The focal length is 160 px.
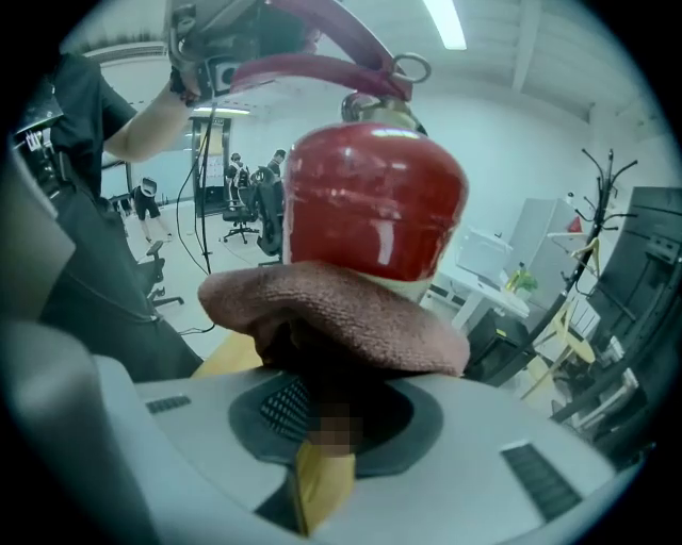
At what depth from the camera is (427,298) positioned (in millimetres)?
1990

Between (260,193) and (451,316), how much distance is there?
8.079 ft

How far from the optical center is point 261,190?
1.27 metres

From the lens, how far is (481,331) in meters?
1.09

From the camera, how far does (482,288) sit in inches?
29.33

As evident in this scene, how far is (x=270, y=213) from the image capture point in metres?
1.40

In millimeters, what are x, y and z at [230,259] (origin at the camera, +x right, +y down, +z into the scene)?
(-1601, -170, 2111)

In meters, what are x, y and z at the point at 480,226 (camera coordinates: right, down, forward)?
(1.660, -0.525, 1.501)

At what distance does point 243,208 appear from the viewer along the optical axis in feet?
7.96

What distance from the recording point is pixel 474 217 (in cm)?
151.5

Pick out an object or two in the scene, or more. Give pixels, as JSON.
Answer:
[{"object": "pale label band", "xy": [410, 286]}, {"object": "brownish-pink cloth", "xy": [341, 313]}]

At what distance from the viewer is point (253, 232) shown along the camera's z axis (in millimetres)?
2874
